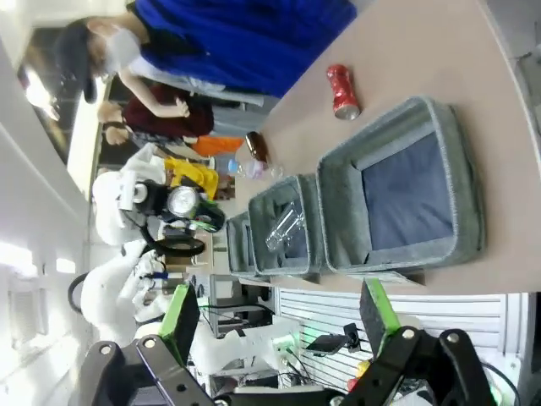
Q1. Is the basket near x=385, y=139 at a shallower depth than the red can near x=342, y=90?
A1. Yes

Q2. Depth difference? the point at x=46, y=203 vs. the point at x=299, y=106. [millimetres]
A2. Around 2099 millimetres

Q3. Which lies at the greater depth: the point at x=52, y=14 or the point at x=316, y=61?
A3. The point at x=52, y=14

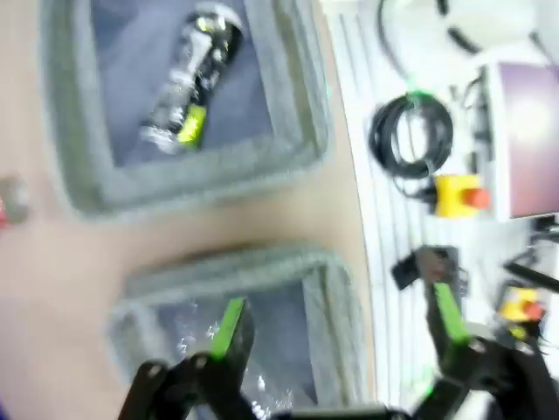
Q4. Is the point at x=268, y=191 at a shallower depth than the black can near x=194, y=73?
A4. No

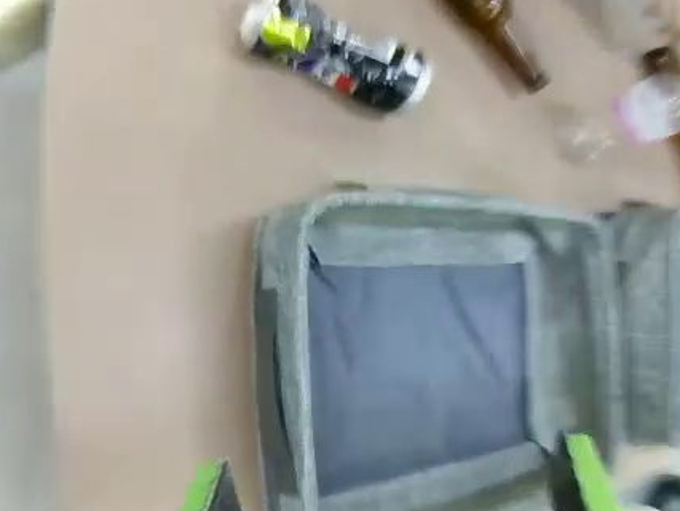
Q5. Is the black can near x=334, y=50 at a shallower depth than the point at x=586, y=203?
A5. Yes

